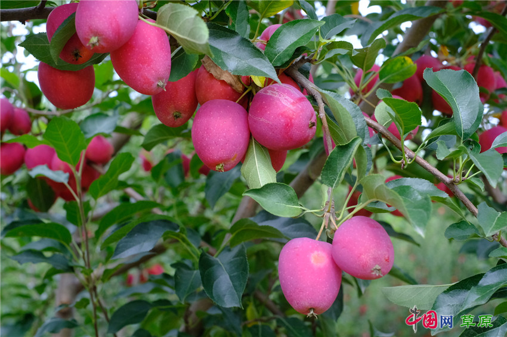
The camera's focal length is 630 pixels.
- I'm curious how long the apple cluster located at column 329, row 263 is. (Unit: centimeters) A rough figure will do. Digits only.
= 8
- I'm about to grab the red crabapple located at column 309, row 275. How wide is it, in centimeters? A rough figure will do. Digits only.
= 4
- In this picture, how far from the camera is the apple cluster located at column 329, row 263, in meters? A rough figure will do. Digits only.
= 0.41
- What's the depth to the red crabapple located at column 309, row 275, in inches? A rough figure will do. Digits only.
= 16
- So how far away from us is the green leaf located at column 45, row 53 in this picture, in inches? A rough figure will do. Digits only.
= 18
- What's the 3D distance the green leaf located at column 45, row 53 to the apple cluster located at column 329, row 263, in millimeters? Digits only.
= 257
